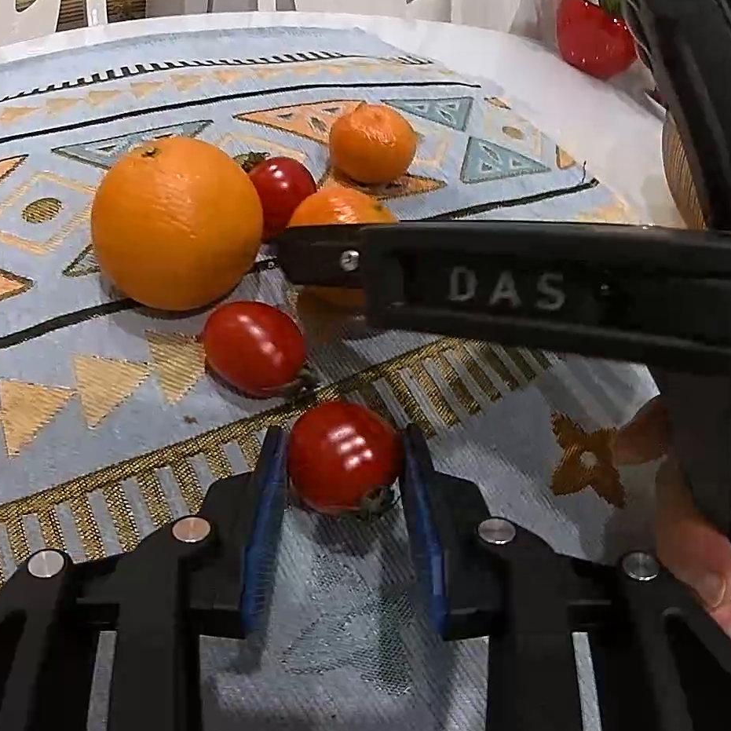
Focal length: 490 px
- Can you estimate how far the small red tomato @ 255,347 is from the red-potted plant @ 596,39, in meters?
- Roughly 0.748 m.
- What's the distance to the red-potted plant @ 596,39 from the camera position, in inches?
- That's 22.7 in.
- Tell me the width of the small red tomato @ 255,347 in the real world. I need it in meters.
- My estimate is 0.032 m.
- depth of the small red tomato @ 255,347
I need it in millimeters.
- 139 mm.
